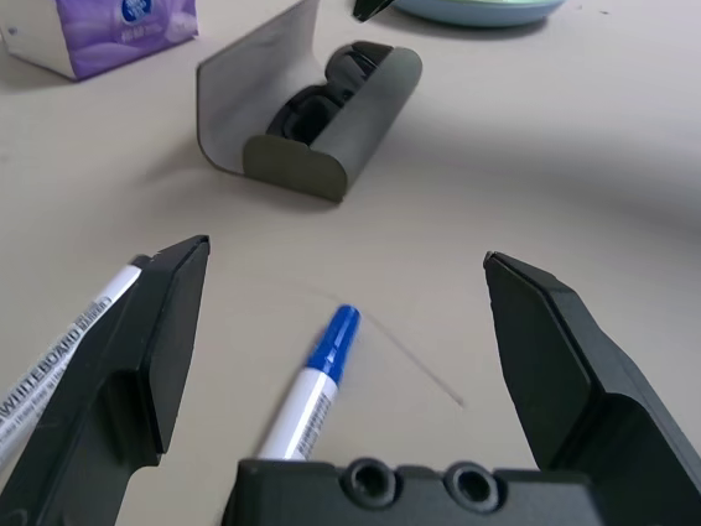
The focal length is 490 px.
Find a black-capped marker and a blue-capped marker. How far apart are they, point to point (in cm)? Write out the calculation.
Black-capped marker: pixel (27, 401), depth ≈ 15.0 cm
Blue-capped marker: pixel (315, 389), depth ≈ 16.0 cm
Difference across the image ≈ 8.9 cm
Depth difference = 16.0 - 15.0 = 1.0 cm
Total distance = sqrt(difference across the image^2 + depth difference^2) = sqrt(8.9^2 + 1.0^2) = 9.0 cm
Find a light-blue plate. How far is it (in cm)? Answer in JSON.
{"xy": [486, 14], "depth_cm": 42.1}
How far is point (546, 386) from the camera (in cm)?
9.2
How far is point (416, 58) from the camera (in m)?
0.320
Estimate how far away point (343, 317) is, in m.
0.183
